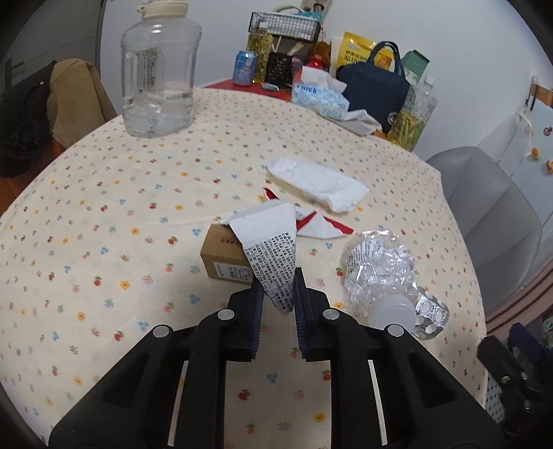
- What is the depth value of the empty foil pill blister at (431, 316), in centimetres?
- 12.4 centimetres
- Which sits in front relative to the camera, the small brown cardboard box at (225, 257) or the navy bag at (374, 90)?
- the small brown cardboard box
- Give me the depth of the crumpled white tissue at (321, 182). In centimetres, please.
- 21.7 centimetres
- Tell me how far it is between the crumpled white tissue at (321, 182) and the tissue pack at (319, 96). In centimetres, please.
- 33.3 centimetres
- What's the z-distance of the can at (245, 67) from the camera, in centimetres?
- 49.5 centimetres
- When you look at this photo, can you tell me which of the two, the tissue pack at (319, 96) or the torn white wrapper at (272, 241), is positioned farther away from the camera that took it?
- the tissue pack
